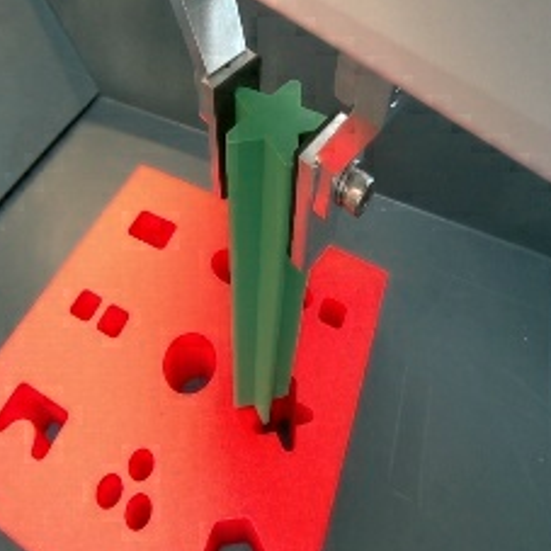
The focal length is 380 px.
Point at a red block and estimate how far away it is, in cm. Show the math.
Position in the image: (105, 438)
Endpoints: (12, 335), (337, 478)
Apparent size = √((337 − 12)² + (478 − 335)²) = 355 px
Actual size ≈ 22.8 cm
Depth = focal length × actual size / apparent size = 380 × 22.8 / 355 = 24.4 cm
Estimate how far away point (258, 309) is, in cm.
17.2
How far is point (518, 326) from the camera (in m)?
0.33
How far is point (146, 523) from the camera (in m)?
0.23
